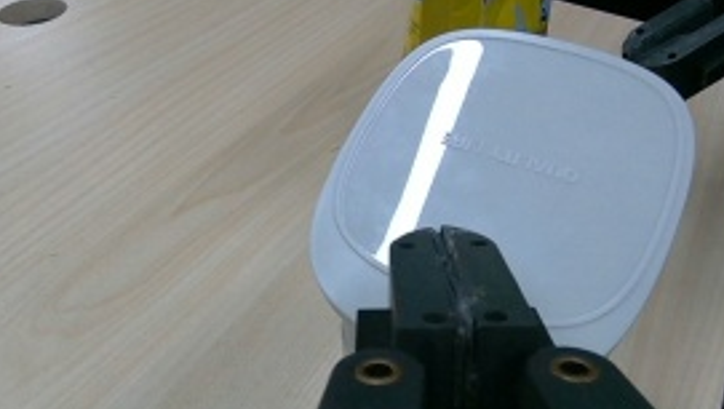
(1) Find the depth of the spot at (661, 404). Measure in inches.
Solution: 8.7 inches
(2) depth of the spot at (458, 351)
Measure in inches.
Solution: 3.1 inches
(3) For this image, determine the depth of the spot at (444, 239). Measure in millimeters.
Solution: 115 millimeters
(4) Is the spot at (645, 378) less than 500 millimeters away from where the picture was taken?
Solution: yep
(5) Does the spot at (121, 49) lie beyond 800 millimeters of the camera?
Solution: nope
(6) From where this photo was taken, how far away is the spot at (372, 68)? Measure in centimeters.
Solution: 40.7 centimeters
